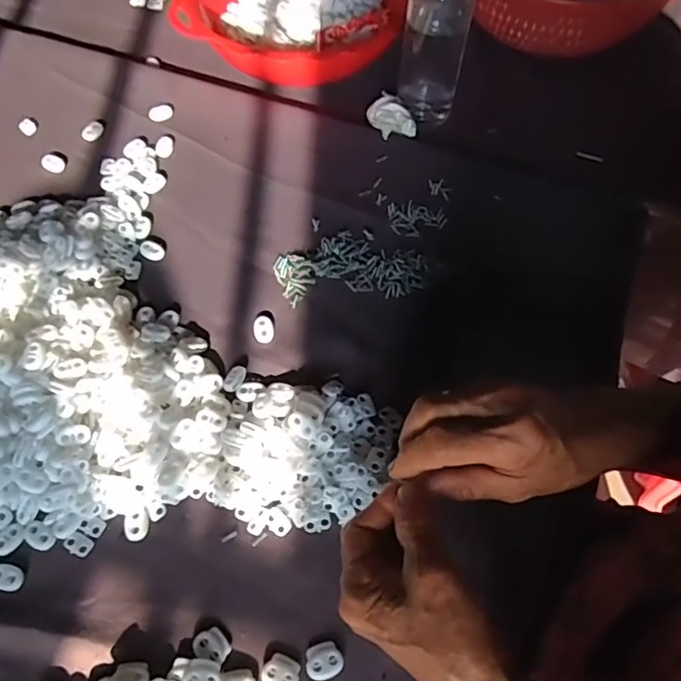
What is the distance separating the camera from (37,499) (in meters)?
0.382

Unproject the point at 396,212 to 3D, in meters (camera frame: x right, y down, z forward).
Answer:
(0.050, -0.113, 0.531)

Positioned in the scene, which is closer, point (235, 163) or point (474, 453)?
point (474, 453)

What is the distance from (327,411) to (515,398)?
0.527 ft

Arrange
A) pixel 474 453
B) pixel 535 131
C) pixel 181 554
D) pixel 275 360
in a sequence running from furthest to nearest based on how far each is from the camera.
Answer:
pixel 535 131, pixel 275 360, pixel 181 554, pixel 474 453

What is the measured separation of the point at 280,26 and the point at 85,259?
1.188 feet

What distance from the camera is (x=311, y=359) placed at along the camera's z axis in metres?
0.453

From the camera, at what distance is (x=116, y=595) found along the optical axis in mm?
364

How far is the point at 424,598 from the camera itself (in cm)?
26.3

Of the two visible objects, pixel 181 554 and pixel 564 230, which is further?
pixel 564 230

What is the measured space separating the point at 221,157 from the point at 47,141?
0.567 feet

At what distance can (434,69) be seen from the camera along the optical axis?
0.611 metres

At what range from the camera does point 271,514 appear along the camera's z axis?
38.8 centimetres

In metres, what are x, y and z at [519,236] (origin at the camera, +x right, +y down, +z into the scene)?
(0.162, -0.092, 0.538)

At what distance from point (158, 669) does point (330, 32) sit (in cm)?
61.8

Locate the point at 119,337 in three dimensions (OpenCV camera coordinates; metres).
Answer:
(-0.166, -0.001, 0.436)

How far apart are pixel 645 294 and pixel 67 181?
0.605 m

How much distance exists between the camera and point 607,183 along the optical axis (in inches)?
22.66

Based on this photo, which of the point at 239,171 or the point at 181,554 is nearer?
the point at 181,554

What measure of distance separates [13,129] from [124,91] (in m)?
0.115

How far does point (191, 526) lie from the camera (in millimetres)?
386

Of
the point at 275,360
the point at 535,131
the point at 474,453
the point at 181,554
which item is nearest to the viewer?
the point at 474,453

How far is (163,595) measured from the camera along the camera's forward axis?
365mm
